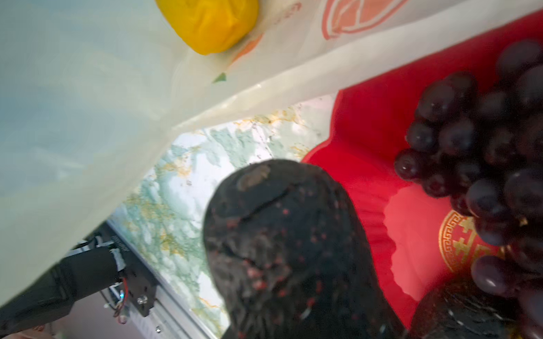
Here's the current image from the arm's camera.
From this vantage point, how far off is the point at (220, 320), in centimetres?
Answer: I'd estimate 30.1 centimetres.
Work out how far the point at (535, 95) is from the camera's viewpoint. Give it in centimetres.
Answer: Looks like 7.2 centimetres.
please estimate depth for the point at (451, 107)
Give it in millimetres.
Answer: Around 96 millimetres.
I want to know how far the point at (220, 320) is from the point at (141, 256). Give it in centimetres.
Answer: 17.8 centimetres
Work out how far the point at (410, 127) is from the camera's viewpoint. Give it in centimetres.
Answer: It's 11.6 centimetres away.
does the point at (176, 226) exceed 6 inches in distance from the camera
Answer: Yep
